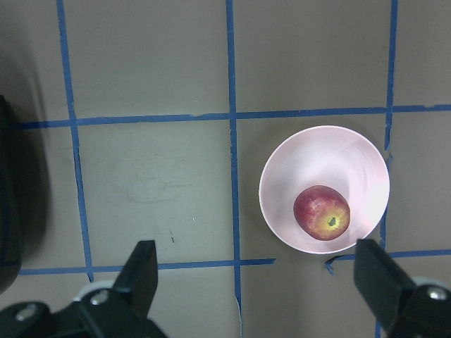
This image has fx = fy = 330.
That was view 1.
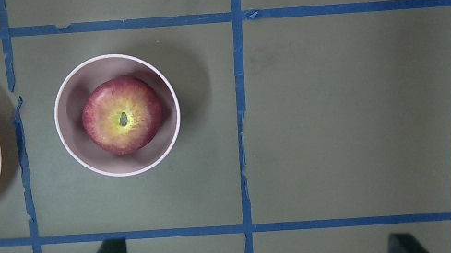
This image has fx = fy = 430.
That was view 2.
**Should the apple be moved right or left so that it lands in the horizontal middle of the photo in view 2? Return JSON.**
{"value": "right"}

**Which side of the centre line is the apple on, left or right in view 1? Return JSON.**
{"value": "right"}

